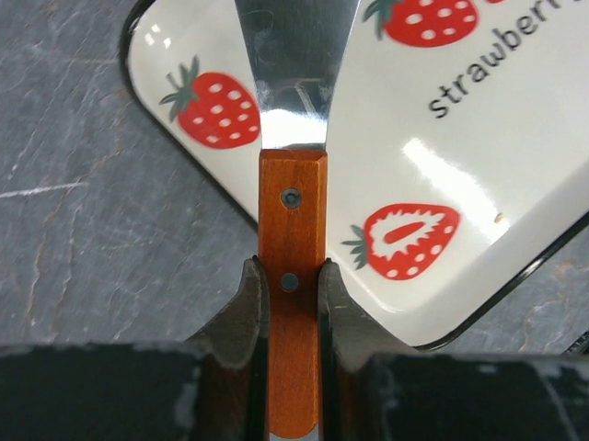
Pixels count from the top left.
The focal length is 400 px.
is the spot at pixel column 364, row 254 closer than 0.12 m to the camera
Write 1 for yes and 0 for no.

0

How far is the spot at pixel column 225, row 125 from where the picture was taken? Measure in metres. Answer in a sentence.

The spot at pixel column 225, row 125 has a depth from the camera of 0.243 m.

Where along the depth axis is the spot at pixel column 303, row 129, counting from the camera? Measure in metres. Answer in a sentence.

Seen from the camera, the spot at pixel column 303, row 129 lies at a depth of 0.133 m.

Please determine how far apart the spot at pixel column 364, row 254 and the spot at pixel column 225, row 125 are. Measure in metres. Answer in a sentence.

In the real scene, the spot at pixel column 364, row 254 and the spot at pixel column 225, row 125 are separated by 0.115 m, point to point.

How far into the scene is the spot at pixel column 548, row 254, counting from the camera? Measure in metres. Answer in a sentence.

The spot at pixel column 548, row 254 appears at a camera distance of 0.231 m.

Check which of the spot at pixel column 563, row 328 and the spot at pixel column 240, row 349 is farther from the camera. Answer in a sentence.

Given the spot at pixel column 563, row 328 and the spot at pixel column 240, row 349, the farther one from the lens is the spot at pixel column 563, row 328.

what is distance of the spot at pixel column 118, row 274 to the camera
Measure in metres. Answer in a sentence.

The estimated depth of the spot at pixel column 118, row 274 from the camera is 0.260 m.

